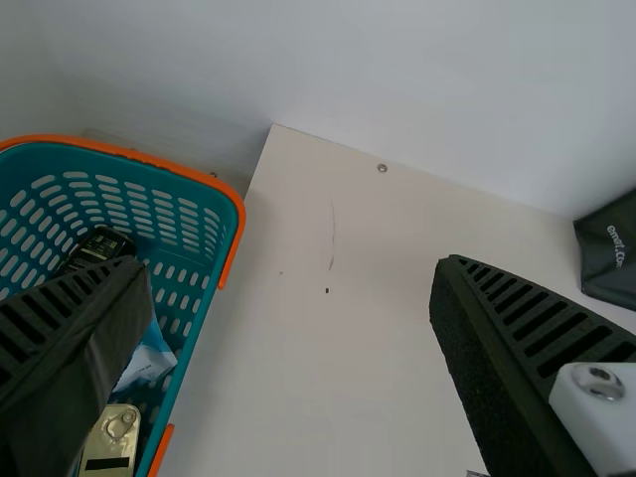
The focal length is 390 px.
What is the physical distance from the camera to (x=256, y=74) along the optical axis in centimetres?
49.9

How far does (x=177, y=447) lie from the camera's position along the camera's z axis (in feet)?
1.178

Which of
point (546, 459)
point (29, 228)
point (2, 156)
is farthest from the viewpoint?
point (29, 228)

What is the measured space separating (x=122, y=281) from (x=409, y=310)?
1.370 feet

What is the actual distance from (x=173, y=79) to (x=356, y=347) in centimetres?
42.9

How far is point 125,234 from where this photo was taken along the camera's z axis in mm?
563

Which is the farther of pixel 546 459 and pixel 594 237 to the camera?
pixel 594 237

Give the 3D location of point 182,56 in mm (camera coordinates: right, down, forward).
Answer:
(-176, -228, 498)

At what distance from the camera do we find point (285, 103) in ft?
1.737

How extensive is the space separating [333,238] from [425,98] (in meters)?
0.208

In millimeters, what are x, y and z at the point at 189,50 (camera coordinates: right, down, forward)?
(-163, -231, 488)

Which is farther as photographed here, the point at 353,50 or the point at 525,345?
the point at 353,50

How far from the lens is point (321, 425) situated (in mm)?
395

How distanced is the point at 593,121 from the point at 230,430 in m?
0.533

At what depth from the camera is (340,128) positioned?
1.795 feet

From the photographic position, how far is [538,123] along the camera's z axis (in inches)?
18.72

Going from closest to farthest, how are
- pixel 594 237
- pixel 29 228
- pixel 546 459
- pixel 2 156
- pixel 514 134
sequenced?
pixel 546 459 < pixel 2 156 < pixel 29 228 < pixel 514 134 < pixel 594 237

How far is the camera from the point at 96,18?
47.6cm

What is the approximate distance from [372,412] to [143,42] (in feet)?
1.720

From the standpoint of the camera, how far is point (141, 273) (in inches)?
4.18

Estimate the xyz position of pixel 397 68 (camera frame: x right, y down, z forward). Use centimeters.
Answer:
(9.3, -19.3, 45.4)

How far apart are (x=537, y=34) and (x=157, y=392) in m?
0.587

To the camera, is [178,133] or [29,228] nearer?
[29,228]
